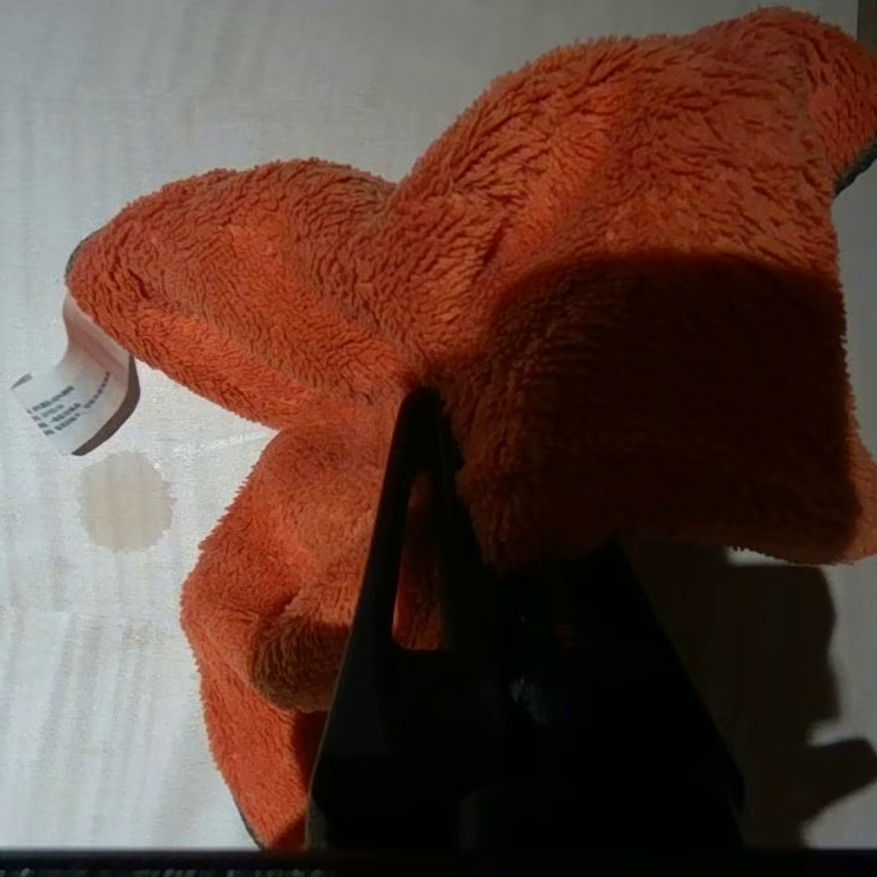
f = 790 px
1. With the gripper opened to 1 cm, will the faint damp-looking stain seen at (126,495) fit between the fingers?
nope
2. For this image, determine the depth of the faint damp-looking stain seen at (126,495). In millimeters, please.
approximately 199 mm
